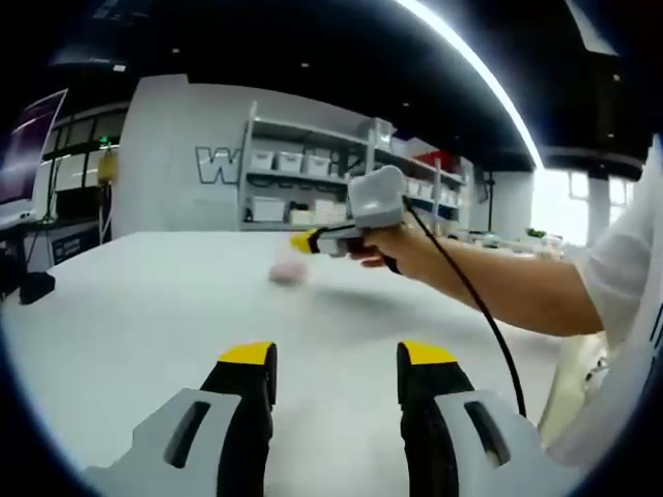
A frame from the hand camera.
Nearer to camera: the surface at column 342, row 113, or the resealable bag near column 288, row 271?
resealable bag near column 288, row 271

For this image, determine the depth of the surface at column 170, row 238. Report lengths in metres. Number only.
0.688

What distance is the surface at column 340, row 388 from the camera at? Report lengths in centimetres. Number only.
14.2

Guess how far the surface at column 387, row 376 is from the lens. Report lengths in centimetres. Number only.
15.7

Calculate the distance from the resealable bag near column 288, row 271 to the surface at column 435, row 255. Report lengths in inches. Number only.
9.3

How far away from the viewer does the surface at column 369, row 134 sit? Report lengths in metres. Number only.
2.774

